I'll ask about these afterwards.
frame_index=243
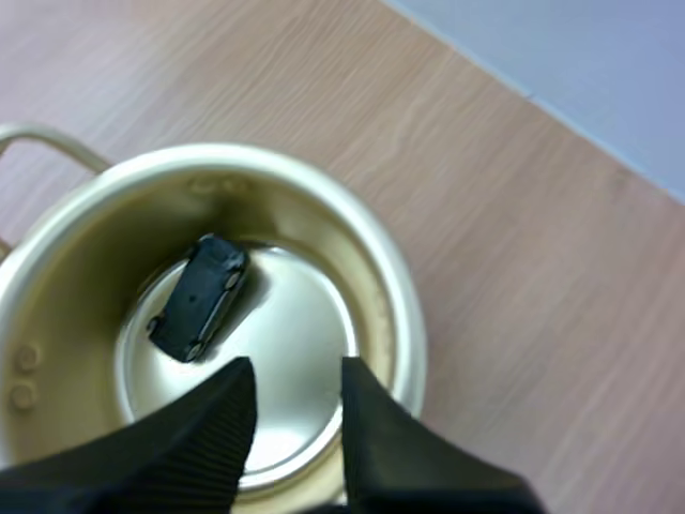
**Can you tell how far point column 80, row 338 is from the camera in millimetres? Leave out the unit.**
184

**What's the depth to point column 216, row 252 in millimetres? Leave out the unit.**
200

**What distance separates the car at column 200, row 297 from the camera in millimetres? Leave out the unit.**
199

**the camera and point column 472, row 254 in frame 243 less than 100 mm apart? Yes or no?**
no

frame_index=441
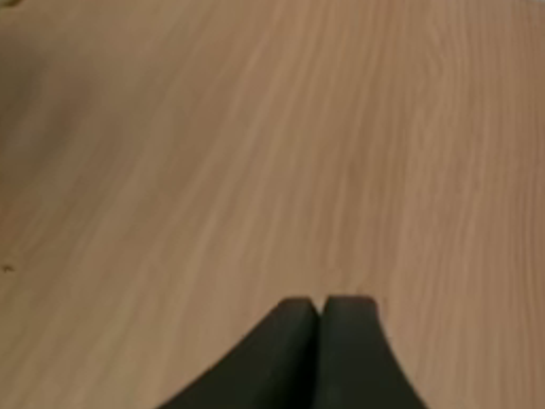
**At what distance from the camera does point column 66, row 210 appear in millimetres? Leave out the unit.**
301

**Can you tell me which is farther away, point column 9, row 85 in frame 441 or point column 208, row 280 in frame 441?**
point column 9, row 85 in frame 441

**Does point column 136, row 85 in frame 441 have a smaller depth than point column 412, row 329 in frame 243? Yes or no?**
no

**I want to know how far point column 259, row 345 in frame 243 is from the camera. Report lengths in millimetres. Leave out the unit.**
210

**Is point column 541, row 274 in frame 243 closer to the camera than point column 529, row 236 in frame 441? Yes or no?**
yes

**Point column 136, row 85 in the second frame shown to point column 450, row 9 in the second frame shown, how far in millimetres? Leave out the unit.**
179

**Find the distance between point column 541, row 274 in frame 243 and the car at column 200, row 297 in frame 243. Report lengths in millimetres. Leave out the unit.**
180

